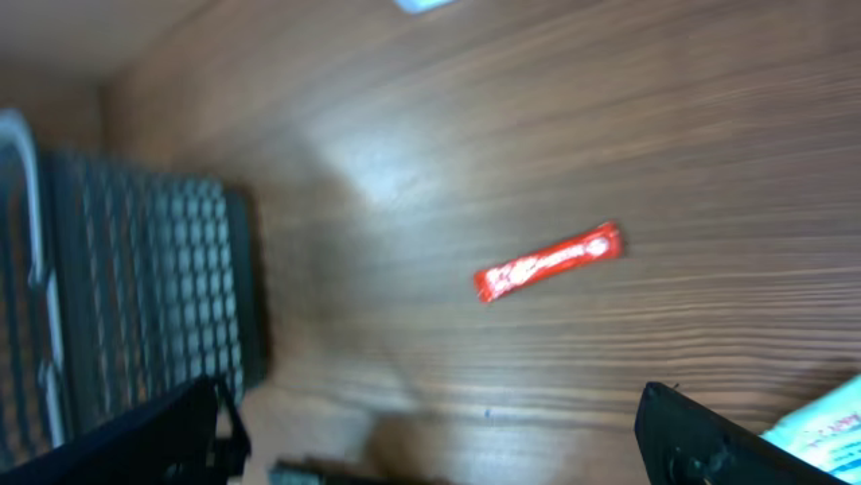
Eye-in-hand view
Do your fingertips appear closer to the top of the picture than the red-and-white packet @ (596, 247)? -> no
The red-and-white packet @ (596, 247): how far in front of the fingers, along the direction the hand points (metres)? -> 0.318
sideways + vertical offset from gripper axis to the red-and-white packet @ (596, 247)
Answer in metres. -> right: 0.165, down: 0.113
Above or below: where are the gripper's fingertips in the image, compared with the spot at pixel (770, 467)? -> above
